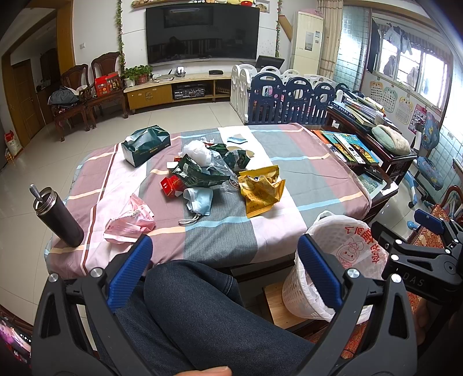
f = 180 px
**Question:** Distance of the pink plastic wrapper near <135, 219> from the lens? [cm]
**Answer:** 34cm

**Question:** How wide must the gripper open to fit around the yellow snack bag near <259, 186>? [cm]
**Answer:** 10cm

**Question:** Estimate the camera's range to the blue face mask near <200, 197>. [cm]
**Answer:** 40cm

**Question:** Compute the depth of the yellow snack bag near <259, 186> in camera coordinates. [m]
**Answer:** 0.41m

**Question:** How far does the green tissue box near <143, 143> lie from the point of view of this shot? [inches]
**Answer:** 20in

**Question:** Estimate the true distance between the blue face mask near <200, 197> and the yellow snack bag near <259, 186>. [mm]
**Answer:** 140mm

